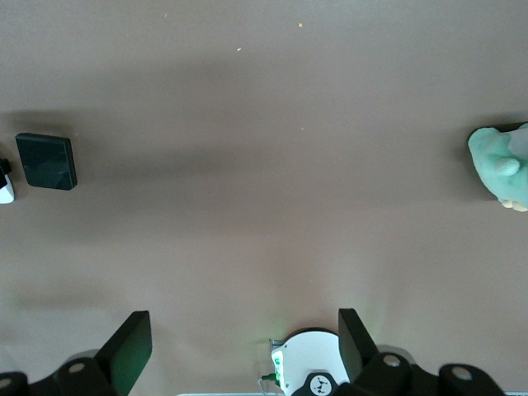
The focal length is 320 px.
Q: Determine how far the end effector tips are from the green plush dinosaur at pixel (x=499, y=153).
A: 40.7 centimetres
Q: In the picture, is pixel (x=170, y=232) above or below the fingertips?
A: above
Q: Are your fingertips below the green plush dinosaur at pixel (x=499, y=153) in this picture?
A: yes
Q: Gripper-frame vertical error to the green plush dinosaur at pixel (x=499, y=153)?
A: up: 9.0 centimetres
